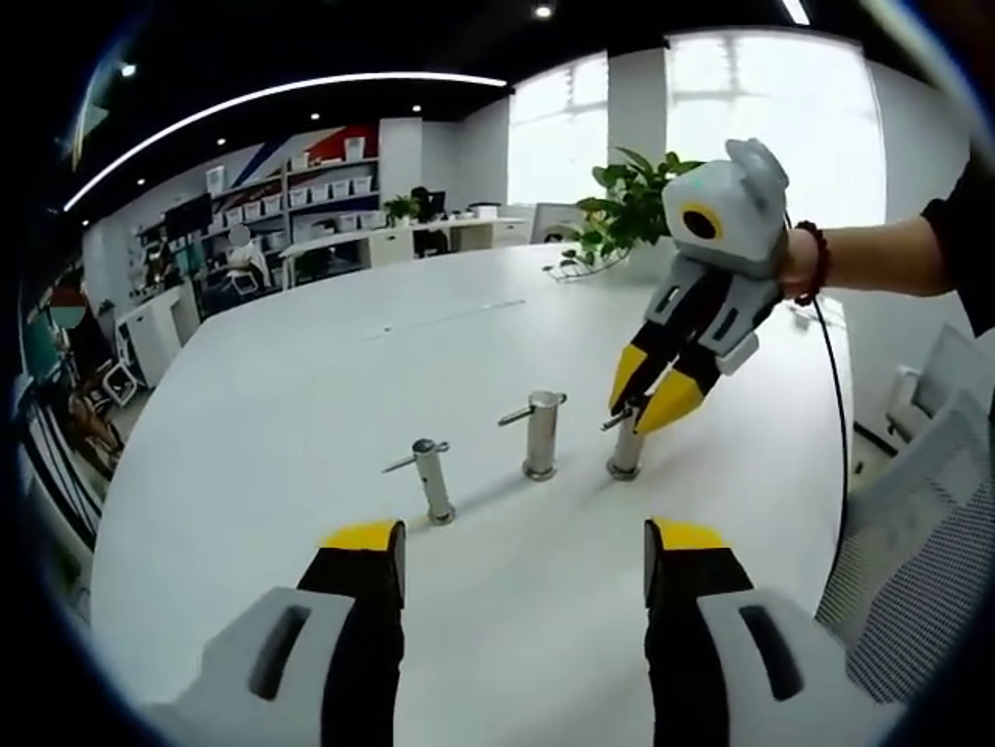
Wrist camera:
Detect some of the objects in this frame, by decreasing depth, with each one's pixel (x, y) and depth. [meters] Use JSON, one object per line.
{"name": "white storage bin", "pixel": [369, 220], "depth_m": 4.087}
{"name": "white storage bin", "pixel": [345, 221], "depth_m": 3.972}
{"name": "white storage bin", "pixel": [361, 185], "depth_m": 3.910}
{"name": "white storage bin", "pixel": [339, 189], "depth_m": 3.719}
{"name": "white storage bin", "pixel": [353, 148], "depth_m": 3.585}
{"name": "white storage bin", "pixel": [297, 198], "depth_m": 3.398}
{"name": "green potted plant", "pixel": [401, 209], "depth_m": 2.865}
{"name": "white desk", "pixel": [394, 245], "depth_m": 2.564}
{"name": "white cabinet", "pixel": [391, 246], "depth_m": 2.559}
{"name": "green potted plant", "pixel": [630, 217], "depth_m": 0.698}

